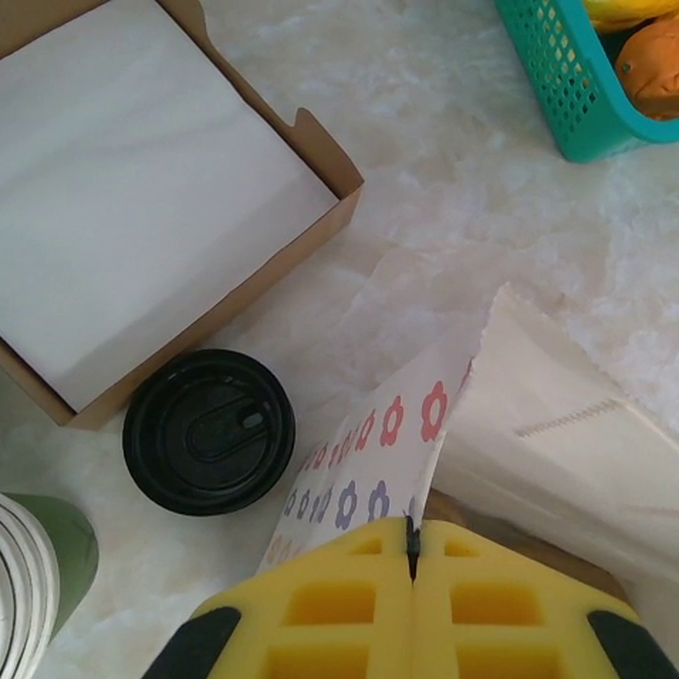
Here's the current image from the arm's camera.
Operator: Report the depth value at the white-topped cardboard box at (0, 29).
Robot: Approximately 31.2 centimeters.
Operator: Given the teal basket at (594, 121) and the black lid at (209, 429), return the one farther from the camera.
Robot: The teal basket.
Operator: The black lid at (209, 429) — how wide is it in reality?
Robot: Approximately 8.9 centimeters.
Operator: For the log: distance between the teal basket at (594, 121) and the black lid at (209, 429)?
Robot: Approximately 31.1 centimeters.
